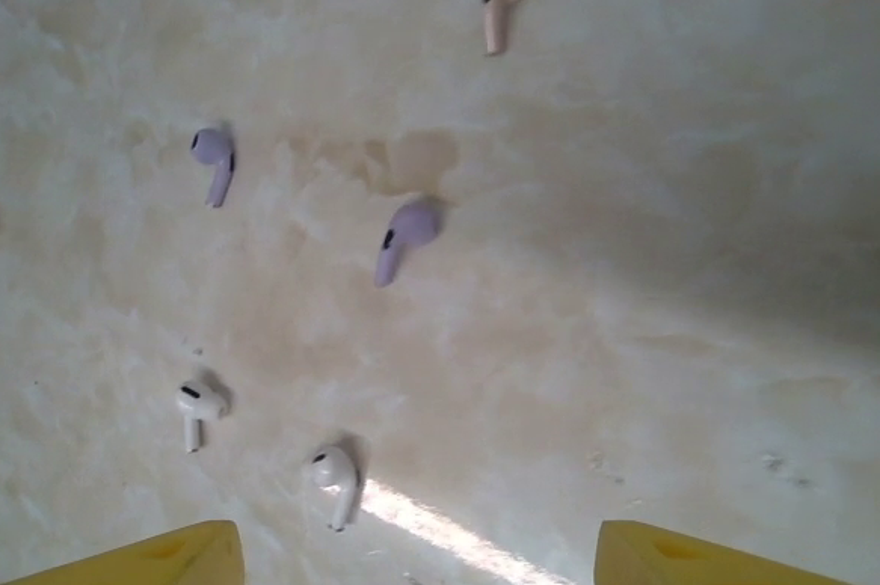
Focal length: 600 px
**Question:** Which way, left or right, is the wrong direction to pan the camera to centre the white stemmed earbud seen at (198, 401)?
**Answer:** Right

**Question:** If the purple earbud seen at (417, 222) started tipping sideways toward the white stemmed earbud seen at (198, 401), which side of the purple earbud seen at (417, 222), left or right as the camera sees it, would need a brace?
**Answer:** Left

